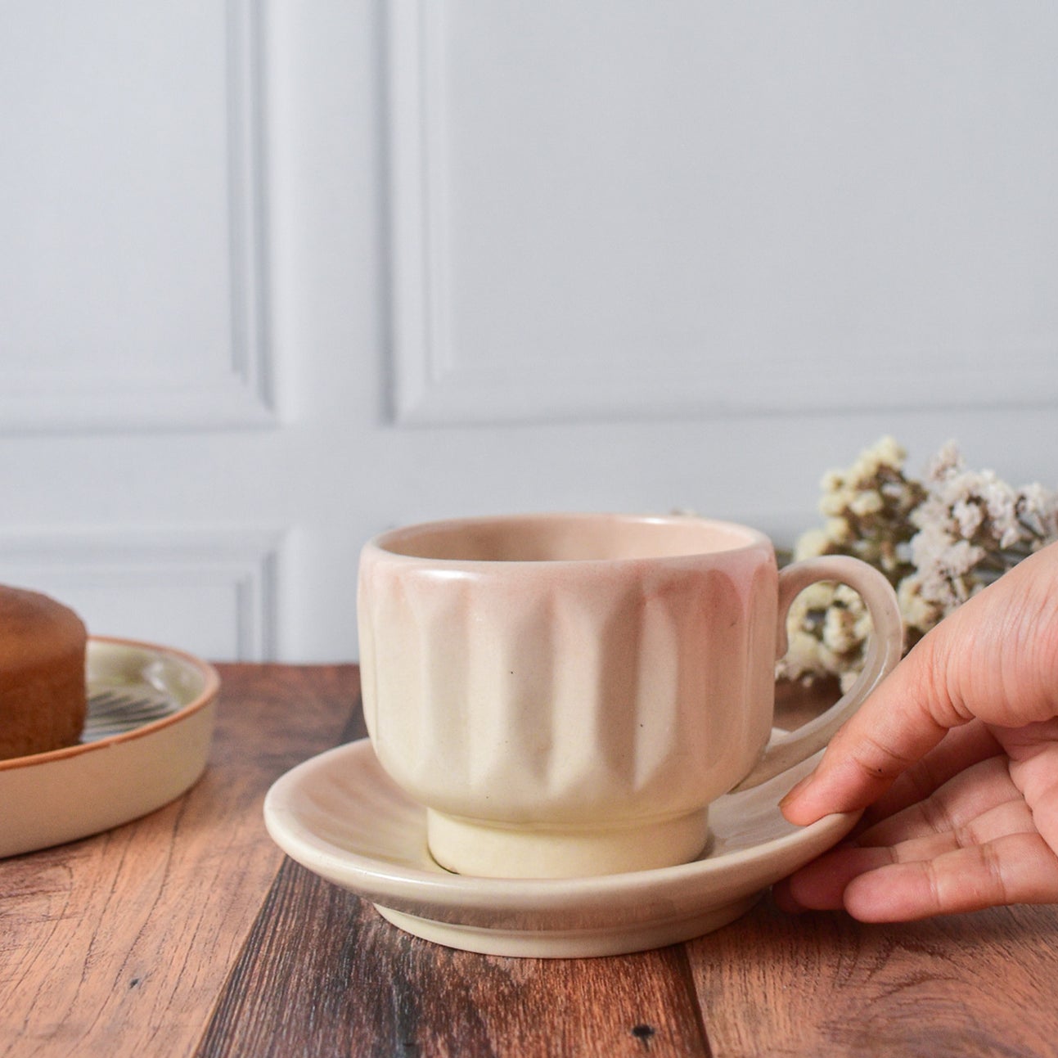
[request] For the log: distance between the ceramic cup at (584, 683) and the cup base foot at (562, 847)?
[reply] 4.3 centimeters
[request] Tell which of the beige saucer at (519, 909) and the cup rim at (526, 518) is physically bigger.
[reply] the beige saucer
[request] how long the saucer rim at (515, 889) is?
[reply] 12.0 centimeters
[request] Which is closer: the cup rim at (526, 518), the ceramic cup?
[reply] the ceramic cup
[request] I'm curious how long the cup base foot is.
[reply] 6.3 centimeters
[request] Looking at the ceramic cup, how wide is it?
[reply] 8.0 centimeters
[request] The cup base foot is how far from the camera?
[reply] 36.0 centimeters
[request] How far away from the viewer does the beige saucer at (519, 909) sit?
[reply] 32.8 centimeters
